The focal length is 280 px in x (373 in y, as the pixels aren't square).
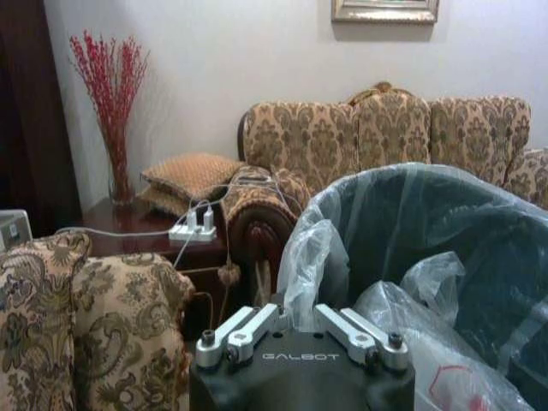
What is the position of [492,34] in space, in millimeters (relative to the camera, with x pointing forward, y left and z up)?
(2166, -1692, 1021)

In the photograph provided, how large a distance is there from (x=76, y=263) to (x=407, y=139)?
1.902 m

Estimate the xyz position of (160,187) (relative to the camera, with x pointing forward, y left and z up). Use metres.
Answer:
(1.595, 0.668, 0.092)

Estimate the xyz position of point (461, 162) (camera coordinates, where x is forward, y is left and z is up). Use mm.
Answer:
(1928, -1290, 241)

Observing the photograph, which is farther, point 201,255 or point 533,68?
point 533,68

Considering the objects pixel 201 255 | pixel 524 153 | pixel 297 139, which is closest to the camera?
pixel 201 255

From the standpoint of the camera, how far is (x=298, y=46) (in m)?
1.981

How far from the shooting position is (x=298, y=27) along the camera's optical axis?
1.954 metres

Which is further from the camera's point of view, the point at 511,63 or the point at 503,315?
the point at 511,63

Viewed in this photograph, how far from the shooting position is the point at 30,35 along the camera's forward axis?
1570mm

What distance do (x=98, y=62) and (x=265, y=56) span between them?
1030 mm

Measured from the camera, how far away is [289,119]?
69.94 inches

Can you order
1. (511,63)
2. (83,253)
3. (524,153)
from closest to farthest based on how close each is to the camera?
(83,253) → (524,153) → (511,63)

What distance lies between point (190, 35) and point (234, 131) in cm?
55.1

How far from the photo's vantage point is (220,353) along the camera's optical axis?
0.424 feet

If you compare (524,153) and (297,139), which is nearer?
(297,139)

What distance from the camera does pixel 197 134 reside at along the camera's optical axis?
78.79 inches

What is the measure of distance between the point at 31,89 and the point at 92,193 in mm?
610

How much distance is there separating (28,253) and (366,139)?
1.761 meters

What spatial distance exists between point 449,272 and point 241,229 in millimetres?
1019

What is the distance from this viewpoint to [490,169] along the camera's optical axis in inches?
77.14

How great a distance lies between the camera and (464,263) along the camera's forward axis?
248 mm

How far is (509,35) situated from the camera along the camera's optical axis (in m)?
2.186
